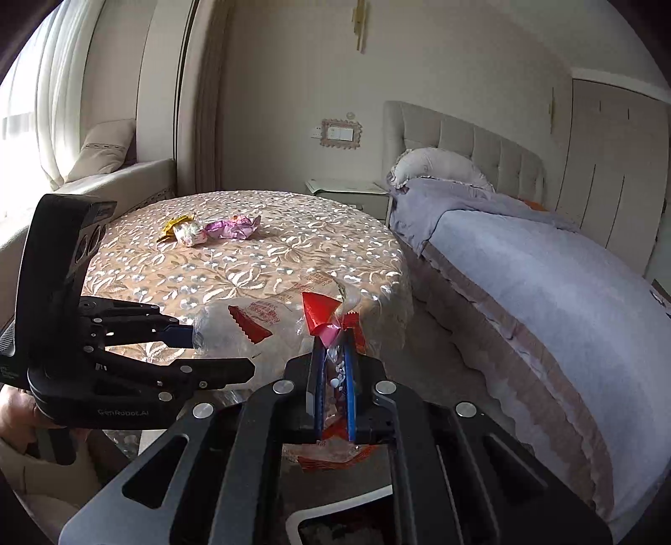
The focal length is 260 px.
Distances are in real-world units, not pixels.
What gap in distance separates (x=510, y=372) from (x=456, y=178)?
1285 mm

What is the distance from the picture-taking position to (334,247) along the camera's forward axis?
46.4 centimetres

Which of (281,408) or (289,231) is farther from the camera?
(289,231)

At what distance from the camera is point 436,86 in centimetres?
141.7

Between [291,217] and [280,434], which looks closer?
[280,434]

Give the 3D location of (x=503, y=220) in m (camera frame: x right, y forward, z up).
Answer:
(0.823, 1.045, 0.272)

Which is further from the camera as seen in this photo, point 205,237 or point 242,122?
point 242,122

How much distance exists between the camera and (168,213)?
1.918 ft

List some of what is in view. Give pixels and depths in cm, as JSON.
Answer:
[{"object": "yellow scrap", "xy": [172, 223], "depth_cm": 39.4}]

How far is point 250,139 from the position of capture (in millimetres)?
1413

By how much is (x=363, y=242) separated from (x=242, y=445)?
1.532ft

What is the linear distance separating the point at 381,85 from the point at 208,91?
1112 millimetres

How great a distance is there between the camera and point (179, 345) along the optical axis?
0.530 feet

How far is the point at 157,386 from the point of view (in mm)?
97

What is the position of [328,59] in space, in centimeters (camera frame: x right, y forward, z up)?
(-3.5, 123.4, 139.9)

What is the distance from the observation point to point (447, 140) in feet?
5.139

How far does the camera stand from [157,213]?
582mm

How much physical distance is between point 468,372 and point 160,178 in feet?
5.013
